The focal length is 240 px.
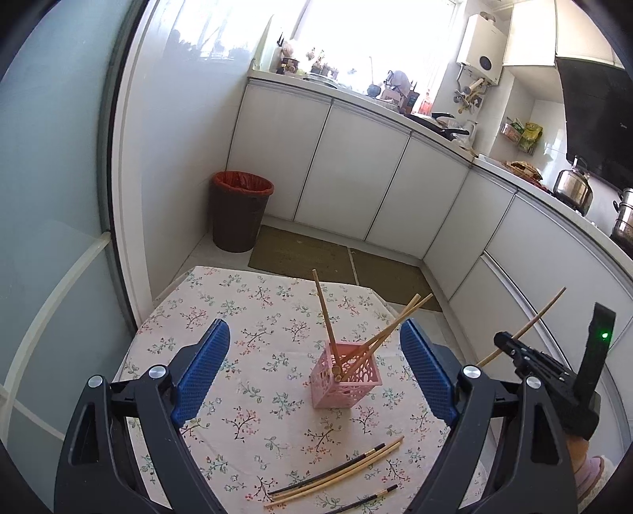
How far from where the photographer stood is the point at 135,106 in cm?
19.2

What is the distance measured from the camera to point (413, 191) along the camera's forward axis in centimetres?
116.4

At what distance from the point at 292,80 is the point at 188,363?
1.120m

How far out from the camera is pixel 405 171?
1105 millimetres

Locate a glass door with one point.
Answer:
(48,198)

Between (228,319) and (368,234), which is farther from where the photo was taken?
(368,234)

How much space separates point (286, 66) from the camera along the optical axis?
120.3 cm

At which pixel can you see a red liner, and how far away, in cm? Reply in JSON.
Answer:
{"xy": [243, 180], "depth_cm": 105.2}

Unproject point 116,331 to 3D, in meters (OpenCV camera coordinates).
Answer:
(-0.346, 0.127, 0.303)

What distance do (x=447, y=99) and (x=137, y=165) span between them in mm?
1882

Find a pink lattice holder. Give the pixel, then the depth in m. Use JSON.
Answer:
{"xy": [346, 375], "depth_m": 0.341}

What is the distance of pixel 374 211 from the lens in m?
1.233

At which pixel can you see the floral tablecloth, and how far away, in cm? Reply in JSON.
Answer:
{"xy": [245, 316], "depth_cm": 45.4}

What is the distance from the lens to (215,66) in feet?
1.721

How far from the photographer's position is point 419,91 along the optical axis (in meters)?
1.340

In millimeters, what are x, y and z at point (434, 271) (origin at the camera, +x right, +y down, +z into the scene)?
(667, 75, 1258)

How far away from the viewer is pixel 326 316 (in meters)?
0.333

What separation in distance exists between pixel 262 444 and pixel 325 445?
0.096 m

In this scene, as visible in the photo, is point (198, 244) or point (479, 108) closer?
point (198, 244)

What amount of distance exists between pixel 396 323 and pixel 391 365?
18.8 cm

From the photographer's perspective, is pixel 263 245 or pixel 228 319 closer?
pixel 228 319
